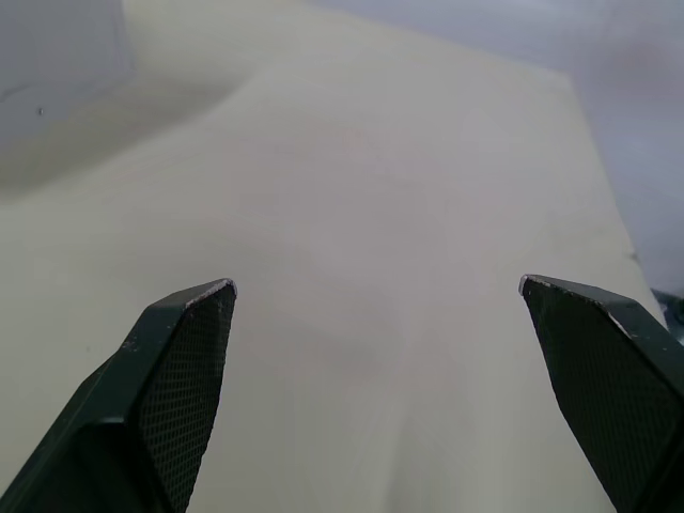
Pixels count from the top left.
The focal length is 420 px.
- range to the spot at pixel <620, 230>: 13 inches
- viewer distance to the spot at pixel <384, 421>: 7 inches
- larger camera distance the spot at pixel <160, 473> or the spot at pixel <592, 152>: the spot at pixel <592, 152>
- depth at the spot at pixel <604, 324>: 3 inches
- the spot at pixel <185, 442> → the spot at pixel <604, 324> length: 3 inches
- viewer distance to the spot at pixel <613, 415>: 3 inches
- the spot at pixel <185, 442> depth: 3 inches
